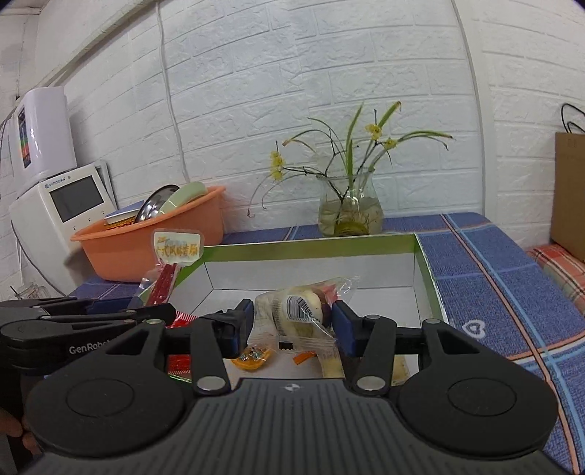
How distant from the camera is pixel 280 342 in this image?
0.130 metres

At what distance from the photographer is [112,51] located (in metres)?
0.516

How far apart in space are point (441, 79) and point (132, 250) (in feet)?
2.100

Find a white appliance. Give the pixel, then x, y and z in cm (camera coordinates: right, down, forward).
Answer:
[62, 205], at (-60.7, -8.5, 52.0)

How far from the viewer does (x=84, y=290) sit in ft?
1.510

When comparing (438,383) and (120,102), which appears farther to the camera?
(120,102)

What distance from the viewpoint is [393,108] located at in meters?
0.369

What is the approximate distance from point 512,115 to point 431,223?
0.307 m

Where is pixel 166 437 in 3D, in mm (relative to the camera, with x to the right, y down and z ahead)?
(-24, 37, 36)

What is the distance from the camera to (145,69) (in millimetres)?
526

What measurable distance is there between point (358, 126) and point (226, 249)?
1.118ft

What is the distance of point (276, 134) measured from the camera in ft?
1.742

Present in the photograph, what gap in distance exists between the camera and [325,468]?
0.033 meters

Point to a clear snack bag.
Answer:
(304, 311)

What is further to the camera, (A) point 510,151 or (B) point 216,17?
(B) point 216,17

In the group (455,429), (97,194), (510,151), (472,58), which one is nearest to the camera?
(455,429)

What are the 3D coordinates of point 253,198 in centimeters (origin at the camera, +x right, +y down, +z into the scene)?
(-8.9, -8.5, 59.9)

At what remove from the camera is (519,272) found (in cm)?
26.1

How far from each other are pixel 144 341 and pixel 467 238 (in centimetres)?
45.5

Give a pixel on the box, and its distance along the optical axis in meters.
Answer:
(426, 267), 0.214 meters
